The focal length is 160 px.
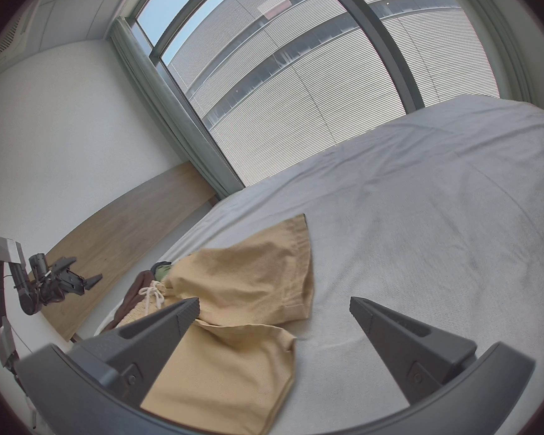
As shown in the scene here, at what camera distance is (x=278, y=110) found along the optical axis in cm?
98.8

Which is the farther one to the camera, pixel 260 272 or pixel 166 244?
pixel 166 244

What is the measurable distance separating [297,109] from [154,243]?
1.281 meters

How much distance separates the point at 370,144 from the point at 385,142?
0.074 metres

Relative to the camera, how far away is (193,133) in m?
1.124

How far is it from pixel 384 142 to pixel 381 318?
0.592 meters

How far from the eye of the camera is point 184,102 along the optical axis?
1131 mm

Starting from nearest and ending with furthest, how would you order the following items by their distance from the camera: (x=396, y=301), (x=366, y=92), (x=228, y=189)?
1. (x=396, y=301)
2. (x=366, y=92)
3. (x=228, y=189)

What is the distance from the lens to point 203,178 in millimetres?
1369

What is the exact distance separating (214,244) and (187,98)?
4.633 feet

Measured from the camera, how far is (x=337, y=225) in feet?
0.835

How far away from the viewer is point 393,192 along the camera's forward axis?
231 millimetres

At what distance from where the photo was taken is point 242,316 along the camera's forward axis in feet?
0.651

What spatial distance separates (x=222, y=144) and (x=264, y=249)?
1269mm

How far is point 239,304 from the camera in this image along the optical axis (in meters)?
0.220

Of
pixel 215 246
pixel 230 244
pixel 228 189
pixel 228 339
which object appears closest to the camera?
pixel 228 339

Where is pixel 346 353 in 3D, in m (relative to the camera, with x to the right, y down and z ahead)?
(0.062, 0.113, 0.102)

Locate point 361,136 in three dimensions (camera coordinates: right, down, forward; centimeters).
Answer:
(44.3, -40.2, 68.9)

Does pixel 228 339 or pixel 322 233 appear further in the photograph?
pixel 322 233

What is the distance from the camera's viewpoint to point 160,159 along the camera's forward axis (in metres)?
1.163

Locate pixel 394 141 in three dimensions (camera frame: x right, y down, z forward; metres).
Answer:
(0.385, -0.239, 0.403)

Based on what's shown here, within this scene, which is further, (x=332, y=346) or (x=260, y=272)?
(x=260, y=272)

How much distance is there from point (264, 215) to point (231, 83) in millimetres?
1133
